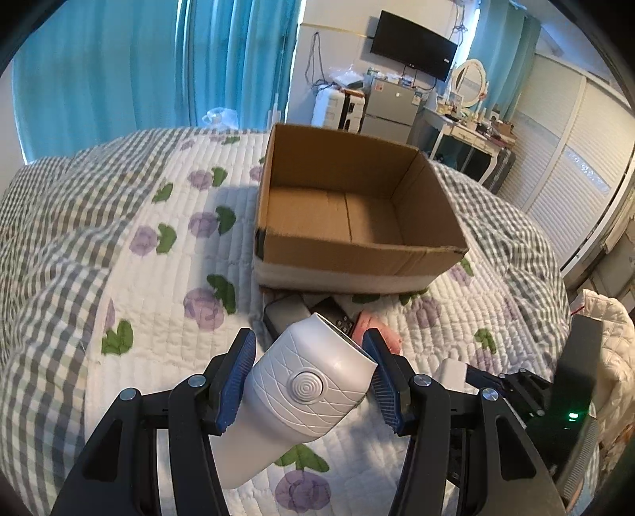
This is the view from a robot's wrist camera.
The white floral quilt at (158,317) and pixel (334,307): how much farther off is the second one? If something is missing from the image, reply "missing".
With the white floral quilt at (158,317) set to zero depth, pixel (334,307) sits at 0.08 metres.
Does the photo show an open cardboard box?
Yes
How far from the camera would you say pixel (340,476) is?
The distance from the camera to pixel (340,476) is 0.16 metres.
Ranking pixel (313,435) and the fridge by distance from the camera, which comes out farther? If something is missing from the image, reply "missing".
As for pixel (313,435) and the fridge, the farther away is the fridge.
